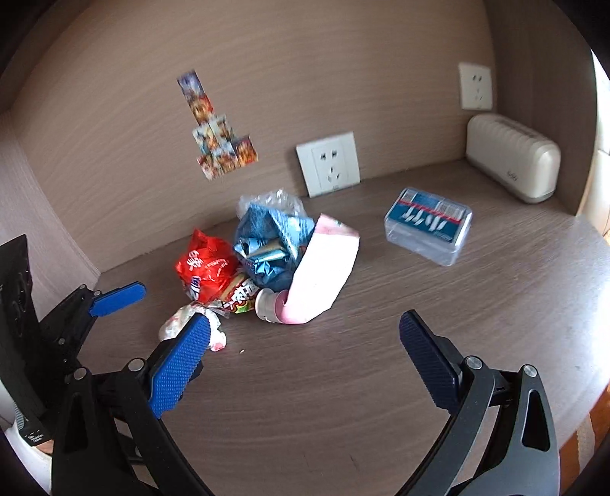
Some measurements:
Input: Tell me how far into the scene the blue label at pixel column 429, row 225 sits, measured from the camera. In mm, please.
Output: 203 mm
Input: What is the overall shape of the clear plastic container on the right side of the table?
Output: Rectangular box
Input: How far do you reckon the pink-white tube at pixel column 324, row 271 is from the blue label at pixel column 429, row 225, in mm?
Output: 111 mm
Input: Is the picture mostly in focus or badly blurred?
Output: Mostly in focus
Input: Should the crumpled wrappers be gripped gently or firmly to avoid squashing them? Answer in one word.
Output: Gently
